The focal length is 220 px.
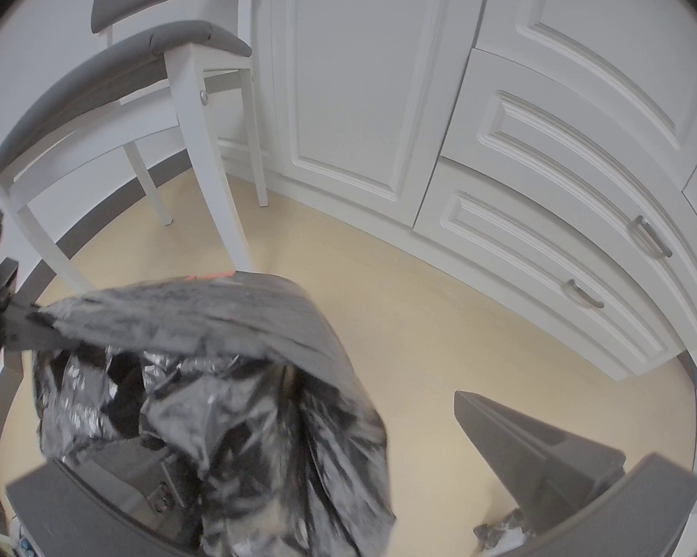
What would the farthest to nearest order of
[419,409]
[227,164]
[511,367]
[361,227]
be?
1. [227,164]
2. [361,227]
3. [511,367]
4. [419,409]

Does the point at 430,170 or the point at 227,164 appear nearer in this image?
the point at 430,170

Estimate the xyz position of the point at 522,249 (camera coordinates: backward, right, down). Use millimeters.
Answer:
(-355, 339, -61)

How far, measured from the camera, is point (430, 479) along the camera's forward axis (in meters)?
0.26

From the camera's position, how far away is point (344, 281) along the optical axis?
1.586 feet

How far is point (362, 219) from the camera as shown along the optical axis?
0.56 meters

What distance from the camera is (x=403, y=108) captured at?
1.033 feet

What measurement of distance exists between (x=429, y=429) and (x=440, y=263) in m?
0.37

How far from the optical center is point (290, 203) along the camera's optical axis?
2.122 ft

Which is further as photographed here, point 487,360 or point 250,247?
point 250,247

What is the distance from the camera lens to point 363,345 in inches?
15.70

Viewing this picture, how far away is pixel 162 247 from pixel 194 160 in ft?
1.67

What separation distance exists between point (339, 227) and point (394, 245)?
15.7cm

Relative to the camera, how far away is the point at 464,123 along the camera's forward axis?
27.4 cm

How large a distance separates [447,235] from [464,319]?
0.625 feet

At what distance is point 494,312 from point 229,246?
56.4 cm

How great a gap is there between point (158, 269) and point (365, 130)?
601 mm

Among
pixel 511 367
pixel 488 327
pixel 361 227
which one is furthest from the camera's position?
pixel 361 227

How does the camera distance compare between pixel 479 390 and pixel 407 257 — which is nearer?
pixel 479 390

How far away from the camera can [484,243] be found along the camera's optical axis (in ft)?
1.31

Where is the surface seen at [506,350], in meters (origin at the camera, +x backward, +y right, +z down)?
(-0.405, 0.353, 0.156)

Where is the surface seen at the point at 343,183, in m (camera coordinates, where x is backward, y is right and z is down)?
(-0.498, -0.011, -0.226)

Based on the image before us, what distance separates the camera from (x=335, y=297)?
17.98 inches
